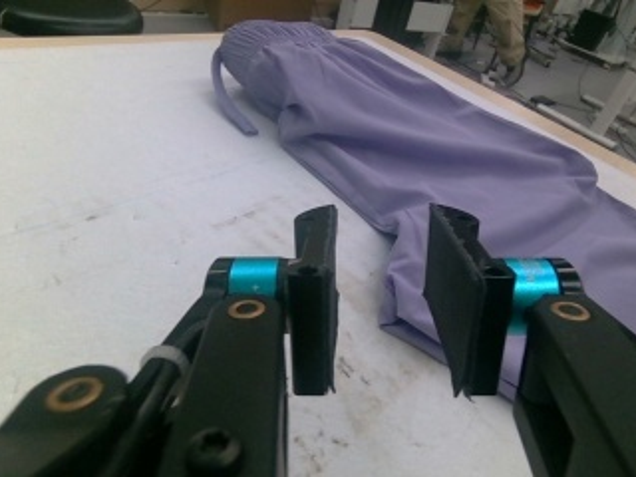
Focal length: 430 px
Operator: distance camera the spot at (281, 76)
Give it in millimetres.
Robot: 289 mm
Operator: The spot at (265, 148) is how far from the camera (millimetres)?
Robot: 293 mm
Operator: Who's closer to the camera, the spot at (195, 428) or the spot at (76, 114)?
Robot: the spot at (195, 428)
